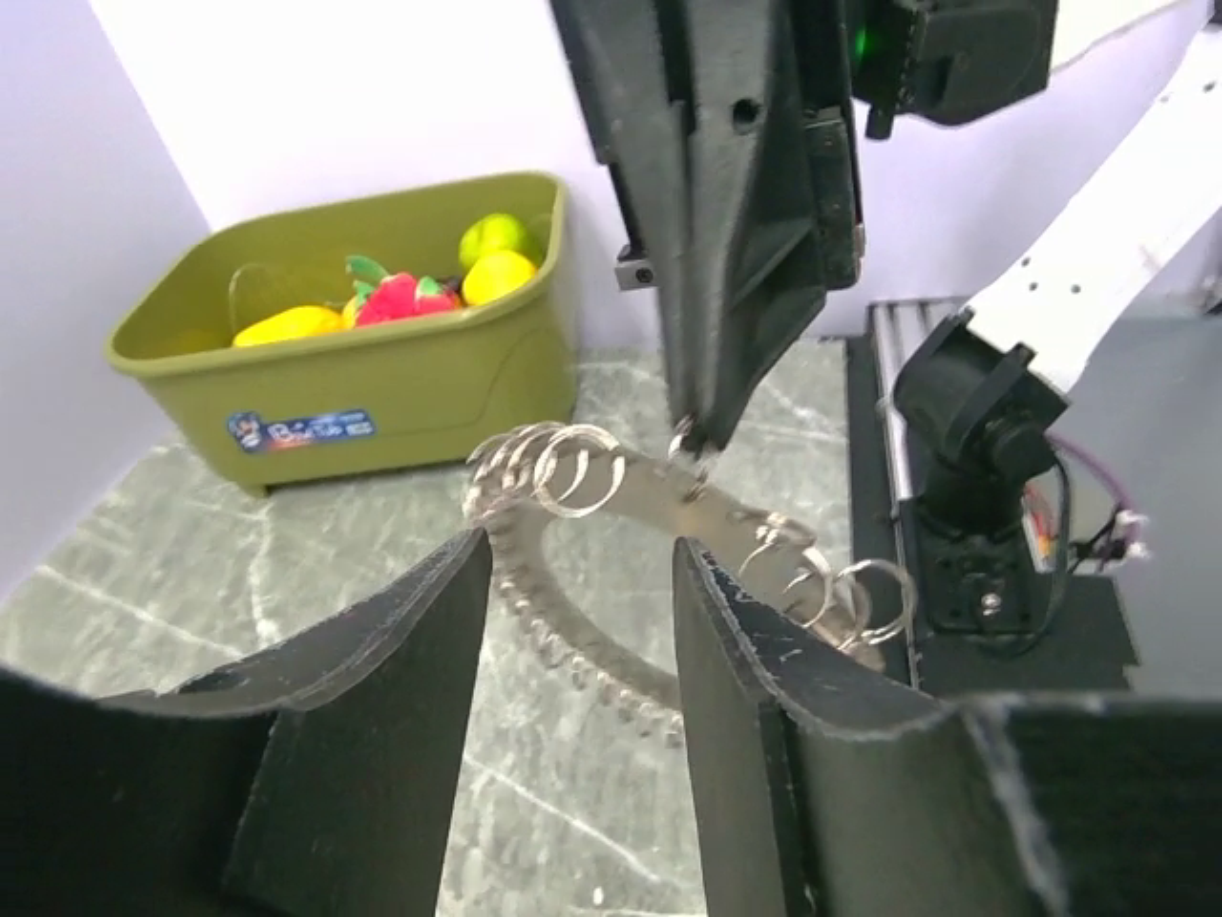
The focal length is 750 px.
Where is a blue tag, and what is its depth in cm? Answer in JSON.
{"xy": [256, 438], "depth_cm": 62.0}
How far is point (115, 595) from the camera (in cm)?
62.4
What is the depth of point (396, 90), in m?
0.702
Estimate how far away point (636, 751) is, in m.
0.447
